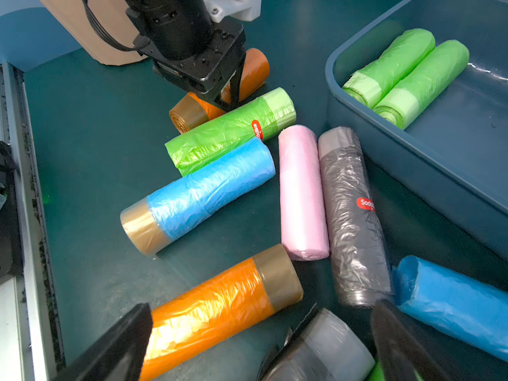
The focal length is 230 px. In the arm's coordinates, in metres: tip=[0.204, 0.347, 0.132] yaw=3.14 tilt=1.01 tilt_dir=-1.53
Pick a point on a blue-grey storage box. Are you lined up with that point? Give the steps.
Blue-grey storage box: at (453, 195)
Going straight down, the gripper lands at: (266, 332)
Error right in the image ~ 0.160 m
Error up in the image ~ 0.092 m
Image right, in the arm's axes = (cos(yaw), sin(yaw)) = (cos(3.14), sin(3.14)) = (-1.000, 0.002)
Image up, in the arm's axes = (-sin(yaw), cos(yaw)) = (-0.002, -1.000)
Move = error right * image right + error up * image up = 0.160 * (-1.000, 0.002) + 0.092 * (-0.002, -1.000) = (-0.160, -0.092) m
Target = tip + move = (0.204, 0.347) + (-0.160, -0.092) = (0.044, 0.255) m
Length of the move = sqrt((-0.160)**2 + (-0.092)**2) = 0.185 m
Lined up (within 0.02 m)? 0.185 >= 0.02, so no
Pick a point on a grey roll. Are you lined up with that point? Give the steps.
Grey roll: at (313, 359)
Going straight down, the gripper lands at: (266, 332)
Error right in the image ~ 0.031 m
Error up in the image ~ -0.016 m
Image right, in the arm's axes = (cos(yaw), sin(yaw)) = (cos(3.14), sin(3.14)) = (-1.000, 0.002)
Image up, in the arm's axes = (-sin(yaw), cos(yaw)) = (-0.002, -1.000)
Move = error right * image right + error up * image up = 0.031 * (-1.000, 0.002) + (-0.016) * (-0.002, -1.000) = (-0.031, 0.016) m
Target = tip + move = (0.204, 0.347) + (-0.031, 0.016) = (0.173, 0.363) m
Length of the move = sqrt((-0.031)**2 + 0.016**2) = 0.035 m
Lined up (within 0.02 m)? 0.035 >= 0.02, so no
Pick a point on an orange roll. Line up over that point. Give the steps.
Orange roll: at (254, 69)
Going straight down, the gripper lands at: (266, 332)
Error right in the image ~ -0.007 m
Error up in the image ~ 0.276 m
Image right, in the arm's axes = (cos(yaw), sin(yaw)) = (cos(3.14), sin(3.14)) = (-1.000, 0.002)
Image up, in the arm's axes = (-sin(yaw), cos(yaw)) = (-0.002, -1.000)
Move = error right * image right + error up * image up = -0.007 * (-1.000, 0.002) + 0.276 * (-0.002, -1.000) = (0.006, -0.276) m
Target = tip + move = (0.204, 0.347) + (0.006, -0.276) = (0.210, 0.071) m
Length of the move = sqrt(0.006**2 + (-0.276)**2) = 0.276 m
Lined up already (within 0.02 m)? 0.276 >= 0.02, so no
